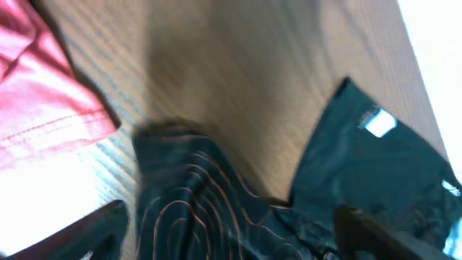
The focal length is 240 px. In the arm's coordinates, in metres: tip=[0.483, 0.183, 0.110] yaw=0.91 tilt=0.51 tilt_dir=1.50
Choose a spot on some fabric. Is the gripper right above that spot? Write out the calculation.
Fabric: at (371, 169)
Where the gripper would land: (173, 146)
Offset right in the picture ≈ 0.260 m
Offset up in the picture ≈ -0.055 m
Picture right, in the arm's axes = (cos(yaw), sin(yaw)) = (cos(0.91), sin(0.91)) = (0.614, 0.790)
Picture up, in the arm's axes = (-sin(yaw), cos(yaw)) = (-0.790, 0.614)
Move = offset right × picture right + offset up × picture up = 0.260 × (0.614, 0.790) + (-0.055) × (-0.790, 0.614) = (0.203, 0.172) m
New position = tip + move = (0.483, 0.183) + (0.203, 0.172) = (0.686, 0.355) m
Length of the move = √(0.203² + 0.172²) = 0.266 m
Lined up (within 0.02 m)? 0.266 ≥ 0.02, so no
